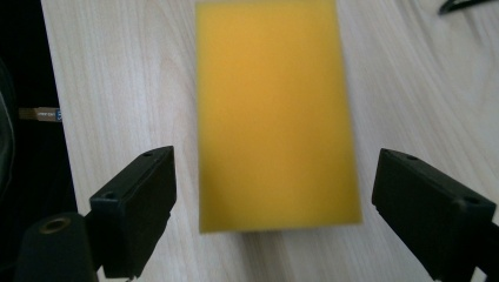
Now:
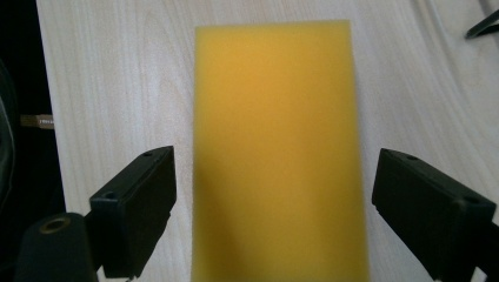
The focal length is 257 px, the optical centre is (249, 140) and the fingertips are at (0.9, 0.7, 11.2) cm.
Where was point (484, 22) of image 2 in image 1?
out of view
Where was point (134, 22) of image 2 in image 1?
[135, 6]
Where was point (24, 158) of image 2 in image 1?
[23, 149]
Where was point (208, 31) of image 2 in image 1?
[207, 5]
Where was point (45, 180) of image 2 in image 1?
[44, 171]
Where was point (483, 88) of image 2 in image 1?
[456, 58]
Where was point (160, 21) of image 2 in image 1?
[159, 5]
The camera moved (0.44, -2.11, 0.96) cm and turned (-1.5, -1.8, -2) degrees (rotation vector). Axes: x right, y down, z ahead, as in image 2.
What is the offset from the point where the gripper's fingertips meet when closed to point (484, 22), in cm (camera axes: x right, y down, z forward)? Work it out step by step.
Same point in image 1: out of view, so can't triangulate
Depth by eye ≈ 12.8 cm
Right of the camera = (x - centre x) · depth / focal length = (484 - 249) · 12.8 / 257 = 11.7 cm
Down from the camera = (y - centre y) · depth / focal length = (22 - 140) · 12.8 / 257 = -5.9 cm
Offset = (right, down, depth) - fingertips = (11.7, -5.9, 12.8) - (0.9, 0.7, 11.2) = (10.8, -6.6, 1.6) cm
Would the fingertips close on that exact spot? no
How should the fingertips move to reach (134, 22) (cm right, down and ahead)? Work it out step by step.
Same point in image 1: (135, 6)
Lens distortion: small
Without the rotation = (135, 6) rotated by (1.5, 1.8, 2) degrees = (148, -5)
Parallax in y = -5 - 22 = -27 px
Pixels from centre = -5 - 140 = -145 px
Depth = (focal length · move down - pixels from centre · move ahead) / parallax = (257 · (-2.11) - (-145) · 0.96) / (-27) = (-542.27 - (-139.2)) / (-27) = -403.07 / (-27) = 14.9 cm
Right of the camera = (x - centre x) · depth / focal length = (134 - 249) · 14.9 / 257 = -6.7 cm
Down from the camera = (y - centre y) · depth / focal length = (22 - 140) · 14.9 / 257 = -6.8 cm
Offset = (right, down, depth) - fingertips = (-6.7, -6.8, 14.9) - (0.9, 0.7, 11.2) = (-7.6, -7.5, 3.7) cm
Would the fingertips close on that exact spot? no
